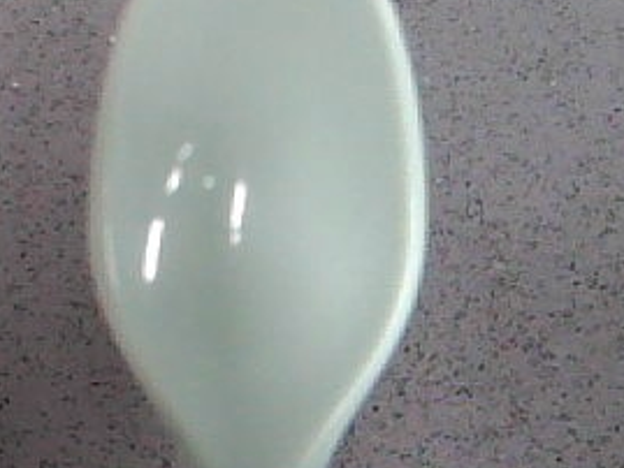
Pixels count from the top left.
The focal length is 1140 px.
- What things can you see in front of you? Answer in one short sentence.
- I can see a pale, glossy spoon-shaped object and a speckled greyish-purple surface.
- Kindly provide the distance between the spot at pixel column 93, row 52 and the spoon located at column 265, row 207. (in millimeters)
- ~327 mm
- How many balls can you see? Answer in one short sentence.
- There are no balls in view.
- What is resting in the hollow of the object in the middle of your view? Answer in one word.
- Nothing
